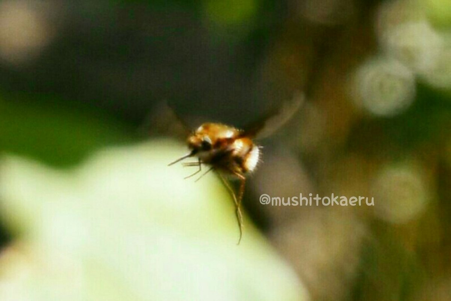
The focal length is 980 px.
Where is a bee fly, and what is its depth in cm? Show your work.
Location: (234, 149)
Edge pixels: (185, 178), (302, 97)
Size in pixels = sqrt((302 - 185)^2 + (178 - 97)^2) = 142 px
Actual size: about 1.5 cm
Distance = focal length * actual size / size in pixels = 980 * 1.5 / 142 = 10.4 cm
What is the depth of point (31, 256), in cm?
13.4
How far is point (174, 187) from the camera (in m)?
0.154
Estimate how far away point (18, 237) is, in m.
0.138
